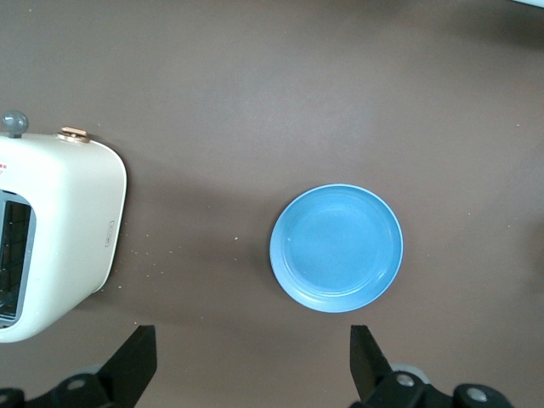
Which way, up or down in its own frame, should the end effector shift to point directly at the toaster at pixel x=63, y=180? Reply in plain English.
Shift up.
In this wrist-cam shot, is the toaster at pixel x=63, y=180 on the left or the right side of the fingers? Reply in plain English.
Hmm, left.
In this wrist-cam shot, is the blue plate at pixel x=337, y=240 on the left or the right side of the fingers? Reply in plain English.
Hmm, right.
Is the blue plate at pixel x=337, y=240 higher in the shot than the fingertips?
Yes.
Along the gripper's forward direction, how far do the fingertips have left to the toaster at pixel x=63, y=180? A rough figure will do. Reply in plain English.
Something like 178 millimeters.
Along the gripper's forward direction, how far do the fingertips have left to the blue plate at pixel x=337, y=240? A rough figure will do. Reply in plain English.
Around 343 millimeters forward.
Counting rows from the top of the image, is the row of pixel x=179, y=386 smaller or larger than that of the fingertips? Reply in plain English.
The row number is larger for pixel x=179, y=386.
